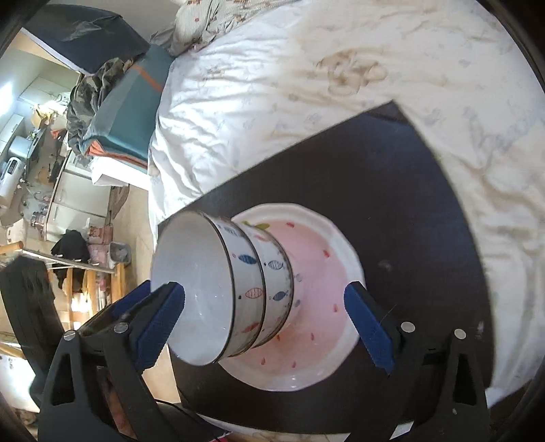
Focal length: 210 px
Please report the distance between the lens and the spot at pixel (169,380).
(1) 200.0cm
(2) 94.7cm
(2) 94.7cm
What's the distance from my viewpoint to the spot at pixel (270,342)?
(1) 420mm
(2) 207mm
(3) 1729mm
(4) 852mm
(2) 207mm
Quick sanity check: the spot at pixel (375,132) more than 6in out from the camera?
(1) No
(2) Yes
(2) Yes
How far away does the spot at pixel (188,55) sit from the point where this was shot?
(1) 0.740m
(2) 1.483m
(1) 0.740m
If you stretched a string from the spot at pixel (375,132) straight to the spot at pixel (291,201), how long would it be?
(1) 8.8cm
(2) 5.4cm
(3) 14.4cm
(3) 14.4cm
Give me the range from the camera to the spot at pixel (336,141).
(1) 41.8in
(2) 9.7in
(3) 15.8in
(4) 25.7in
(2) 9.7in
